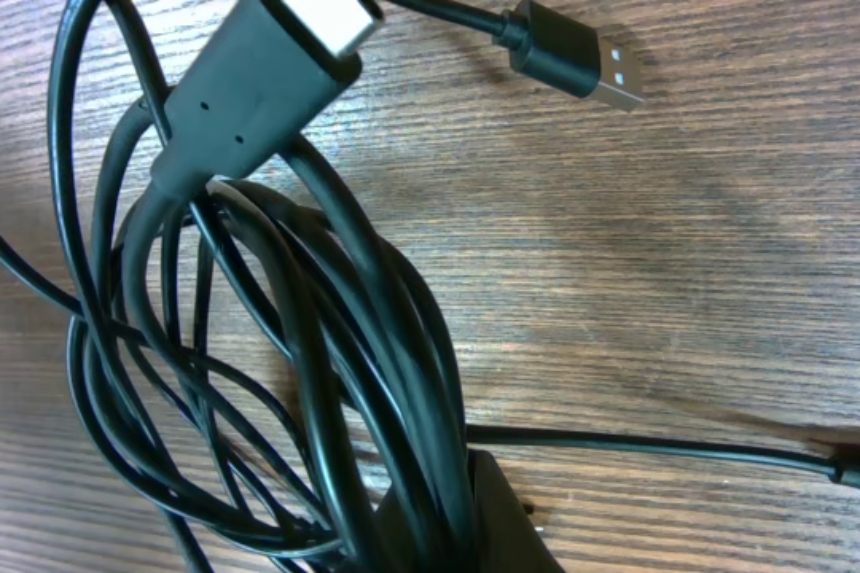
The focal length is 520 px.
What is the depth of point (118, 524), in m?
0.21
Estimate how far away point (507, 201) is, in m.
0.12
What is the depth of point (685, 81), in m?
0.11
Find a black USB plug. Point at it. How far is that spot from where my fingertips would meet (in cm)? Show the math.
Where the fingertips would meet: pixel (452, 474), depth ≈ 9.5 cm
Black USB plug: pixel (559, 50), depth ≈ 9.7 cm
Ahead = object depth - fingertip depth = 9.7 - 9.5 = 0.2 cm
Right of the fingertips ≈ 2.0 cm
Down from the fingertips ≈ -7.9 cm
Straight-line distance = sqrt(ahead^2 + right^2 + down^2) = sqrt(0.2^2 + 2.0^2 + (-7.9)^2) = 8.2 cm
